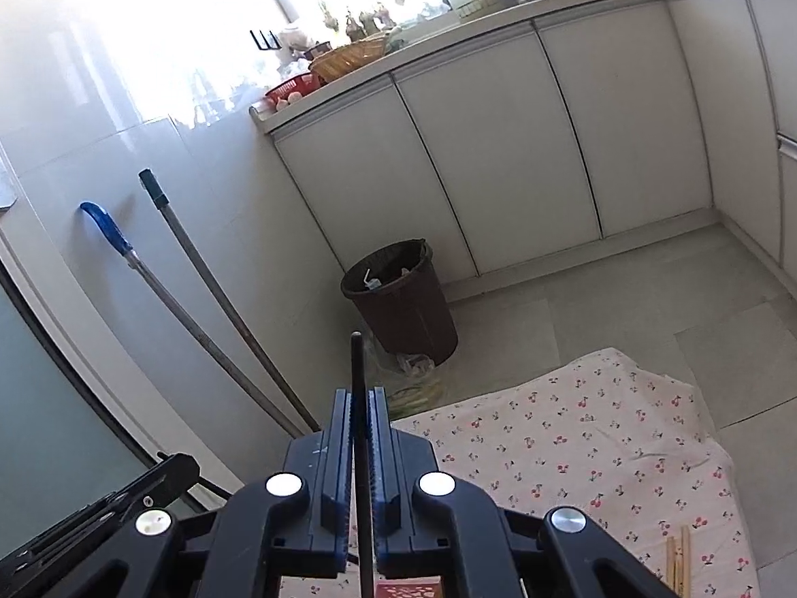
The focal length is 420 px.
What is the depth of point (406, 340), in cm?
108.5
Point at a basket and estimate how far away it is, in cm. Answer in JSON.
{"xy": [351, 56], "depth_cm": 106.4}
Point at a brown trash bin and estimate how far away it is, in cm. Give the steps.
Pixel: (408, 315)
Endpoints: (364, 319), (443, 295)
Size in the image = √((443 − 364)² + (319 − 295)²) = 83 px
Actual size ≈ 21.5 cm
Distance = focal length × actual size / size in the image = 420 × 21.5 / 83 = 108.8 cm
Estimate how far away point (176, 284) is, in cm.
73.3
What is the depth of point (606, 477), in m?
0.38
